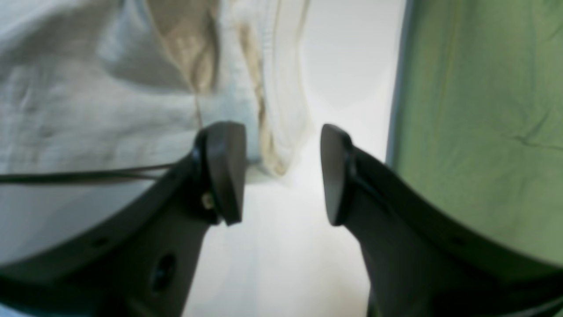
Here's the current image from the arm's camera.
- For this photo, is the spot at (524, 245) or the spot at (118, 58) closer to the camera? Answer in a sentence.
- The spot at (118, 58) is nearer.
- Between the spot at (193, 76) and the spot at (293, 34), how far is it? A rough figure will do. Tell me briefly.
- Straight line: 8cm.
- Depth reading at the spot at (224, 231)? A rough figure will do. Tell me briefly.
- About 19cm from the camera.
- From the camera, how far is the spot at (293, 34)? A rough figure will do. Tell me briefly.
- Depth: 19cm.
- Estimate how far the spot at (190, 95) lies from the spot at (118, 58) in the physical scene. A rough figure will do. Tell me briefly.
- Looks like 5cm.
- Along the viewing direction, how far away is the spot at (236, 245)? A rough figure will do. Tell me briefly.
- About 19cm.
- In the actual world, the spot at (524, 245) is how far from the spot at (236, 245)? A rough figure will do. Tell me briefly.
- Approximately 29cm.
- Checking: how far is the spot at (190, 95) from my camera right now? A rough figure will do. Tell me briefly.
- Approximately 18cm.
